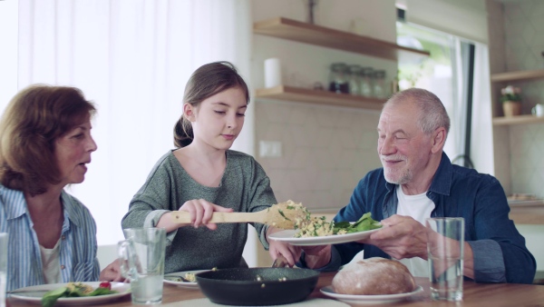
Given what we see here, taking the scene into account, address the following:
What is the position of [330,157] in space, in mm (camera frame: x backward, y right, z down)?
(-4266, 398, 28)

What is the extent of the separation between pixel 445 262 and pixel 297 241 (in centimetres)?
32

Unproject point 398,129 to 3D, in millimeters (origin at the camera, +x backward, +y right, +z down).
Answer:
(-2049, 413, -79)

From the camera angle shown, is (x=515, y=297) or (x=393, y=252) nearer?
(x=515, y=297)

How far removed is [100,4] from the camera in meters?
2.87

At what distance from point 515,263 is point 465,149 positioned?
4.45 metres

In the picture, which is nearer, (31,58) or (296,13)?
(31,58)

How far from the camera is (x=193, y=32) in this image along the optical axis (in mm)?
3324

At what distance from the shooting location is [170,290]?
4.95 feet

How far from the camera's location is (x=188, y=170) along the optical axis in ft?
6.68

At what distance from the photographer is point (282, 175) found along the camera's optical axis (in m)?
3.88

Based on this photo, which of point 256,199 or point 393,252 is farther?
point 256,199

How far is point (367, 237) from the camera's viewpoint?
58.7 inches

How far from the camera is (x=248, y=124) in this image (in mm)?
3545

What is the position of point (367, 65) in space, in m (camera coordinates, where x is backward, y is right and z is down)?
(-4.56, 0.70, -0.64)

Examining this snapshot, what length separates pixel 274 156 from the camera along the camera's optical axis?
3.82 m

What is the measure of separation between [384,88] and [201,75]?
2.71 m

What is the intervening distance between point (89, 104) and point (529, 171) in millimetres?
5037

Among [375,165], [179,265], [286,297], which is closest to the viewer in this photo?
[286,297]

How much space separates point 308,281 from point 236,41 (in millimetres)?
2448

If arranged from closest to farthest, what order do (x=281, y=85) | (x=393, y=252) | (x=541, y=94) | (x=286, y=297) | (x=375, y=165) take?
(x=286, y=297) < (x=393, y=252) < (x=281, y=85) < (x=375, y=165) < (x=541, y=94)

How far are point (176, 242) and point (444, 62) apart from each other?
177 inches

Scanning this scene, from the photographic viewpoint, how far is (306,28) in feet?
12.4
